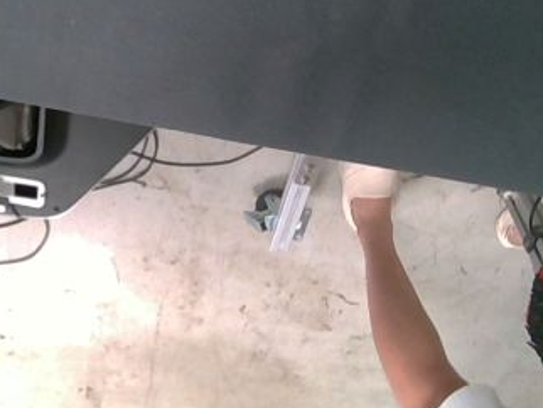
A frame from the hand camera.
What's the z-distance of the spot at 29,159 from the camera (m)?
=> 0.942 meters
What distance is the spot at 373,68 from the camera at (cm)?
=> 24.2 centimeters
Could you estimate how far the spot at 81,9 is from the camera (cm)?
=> 21.7 centimeters
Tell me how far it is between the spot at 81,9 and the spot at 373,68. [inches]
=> 4.2 inches
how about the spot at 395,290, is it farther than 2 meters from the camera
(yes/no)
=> no
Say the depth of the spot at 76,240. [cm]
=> 146.4 centimeters
